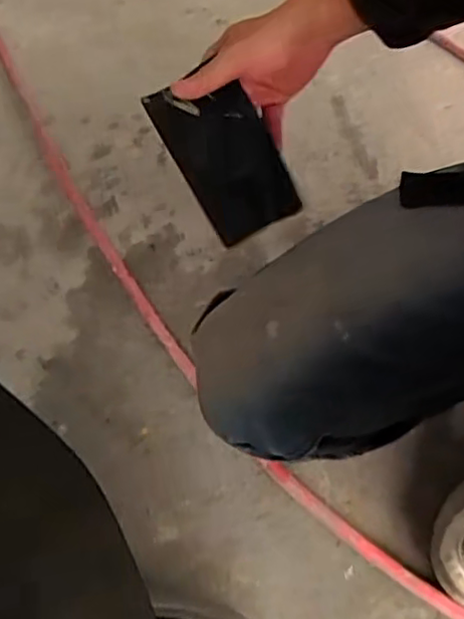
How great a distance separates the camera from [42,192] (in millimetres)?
767

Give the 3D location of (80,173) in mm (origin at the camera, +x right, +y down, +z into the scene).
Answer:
(-195, -178, 782)

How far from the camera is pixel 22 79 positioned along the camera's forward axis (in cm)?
82.2

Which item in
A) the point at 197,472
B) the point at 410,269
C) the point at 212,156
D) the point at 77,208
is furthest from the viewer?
the point at 77,208

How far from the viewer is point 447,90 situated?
851mm

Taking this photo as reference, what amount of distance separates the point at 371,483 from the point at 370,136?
1.423ft

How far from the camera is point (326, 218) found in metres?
0.779

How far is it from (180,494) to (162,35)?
0.612 m

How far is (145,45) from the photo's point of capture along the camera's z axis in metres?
0.852

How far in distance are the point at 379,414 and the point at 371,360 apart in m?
0.043

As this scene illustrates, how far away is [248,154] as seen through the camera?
1.564 feet

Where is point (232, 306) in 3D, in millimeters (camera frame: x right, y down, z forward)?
(0, -6, 477)

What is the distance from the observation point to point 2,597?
292 millimetres

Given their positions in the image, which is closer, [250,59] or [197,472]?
[250,59]

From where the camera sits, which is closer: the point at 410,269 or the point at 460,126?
the point at 410,269

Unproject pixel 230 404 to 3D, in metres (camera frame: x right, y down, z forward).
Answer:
(-0.001, 0.061, 0.457)

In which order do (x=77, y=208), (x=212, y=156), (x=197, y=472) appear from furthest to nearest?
(x=77, y=208) > (x=197, y=472) > (x=212, y=156)

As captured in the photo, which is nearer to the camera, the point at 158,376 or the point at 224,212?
the point at 224,212

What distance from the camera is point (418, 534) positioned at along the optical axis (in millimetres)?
662

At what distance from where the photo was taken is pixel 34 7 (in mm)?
861

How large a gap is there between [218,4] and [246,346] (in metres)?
0.647

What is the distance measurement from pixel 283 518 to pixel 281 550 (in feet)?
0.091

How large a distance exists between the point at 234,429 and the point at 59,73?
0.601 metres
